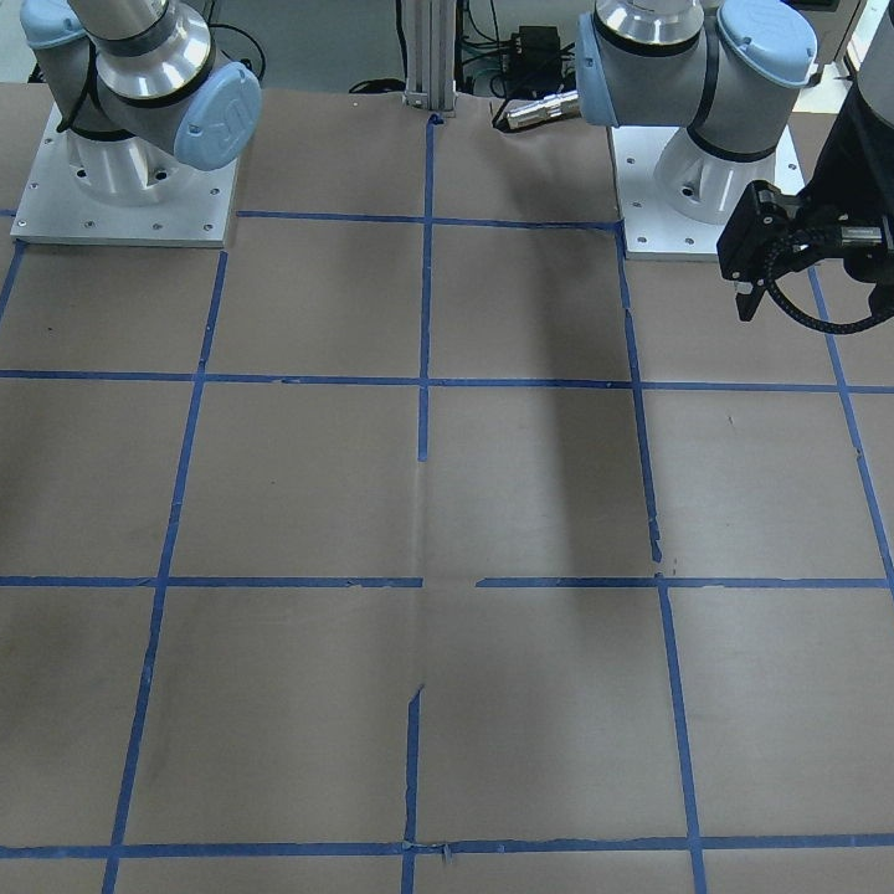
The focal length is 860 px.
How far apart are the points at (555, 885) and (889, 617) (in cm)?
41.9
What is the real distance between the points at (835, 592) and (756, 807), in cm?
23.0
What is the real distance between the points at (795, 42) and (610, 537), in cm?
56.5
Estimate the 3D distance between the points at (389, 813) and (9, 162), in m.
0.938
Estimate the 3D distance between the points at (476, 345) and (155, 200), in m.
0.441
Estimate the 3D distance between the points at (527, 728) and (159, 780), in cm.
32.5
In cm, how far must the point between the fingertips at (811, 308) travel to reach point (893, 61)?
20.0
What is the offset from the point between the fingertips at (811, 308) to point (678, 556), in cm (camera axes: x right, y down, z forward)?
-2.7, 20.3, 29.1
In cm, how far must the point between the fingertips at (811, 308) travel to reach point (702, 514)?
35.9
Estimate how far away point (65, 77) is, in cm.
91.6
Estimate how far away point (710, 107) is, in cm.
95.8
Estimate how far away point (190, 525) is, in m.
0.870
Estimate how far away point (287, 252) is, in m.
1.052
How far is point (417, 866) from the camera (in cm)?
72.6
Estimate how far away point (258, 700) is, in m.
0.792
